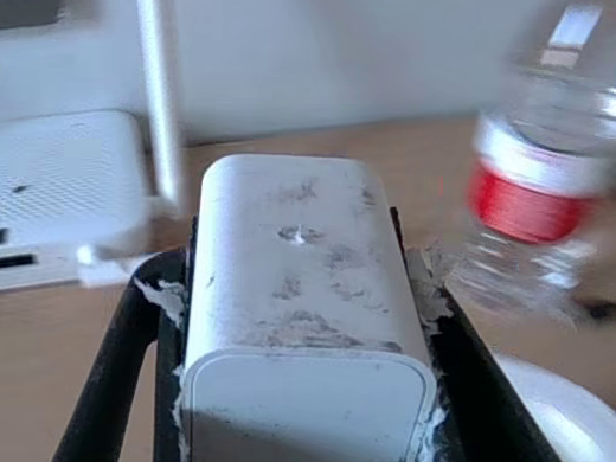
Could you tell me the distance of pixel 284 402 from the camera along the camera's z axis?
87 mm

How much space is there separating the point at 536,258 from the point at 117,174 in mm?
262

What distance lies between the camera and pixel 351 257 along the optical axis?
0.099 metres

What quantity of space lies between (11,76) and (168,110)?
12.3 cm

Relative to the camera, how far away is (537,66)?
1.219ft

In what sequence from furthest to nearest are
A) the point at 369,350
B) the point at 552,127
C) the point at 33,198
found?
the point at 33,198 > the point at 552,127 > the point at 369,350

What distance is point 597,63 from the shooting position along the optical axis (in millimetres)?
366

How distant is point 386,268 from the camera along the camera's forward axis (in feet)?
0.323

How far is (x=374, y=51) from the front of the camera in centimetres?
58.0

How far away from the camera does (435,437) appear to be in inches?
3.51

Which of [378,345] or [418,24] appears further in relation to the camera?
[418,24]

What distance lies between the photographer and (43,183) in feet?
1.627

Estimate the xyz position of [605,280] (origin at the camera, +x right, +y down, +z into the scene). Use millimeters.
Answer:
(181, 32, 496)

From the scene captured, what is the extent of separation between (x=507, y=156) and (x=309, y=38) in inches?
8.35

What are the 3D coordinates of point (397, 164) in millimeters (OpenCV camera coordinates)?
(63, -47, 579)

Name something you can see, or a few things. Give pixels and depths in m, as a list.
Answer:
- adapter [302, 347]: 0.084 m

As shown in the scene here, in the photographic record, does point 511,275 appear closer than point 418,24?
Yes
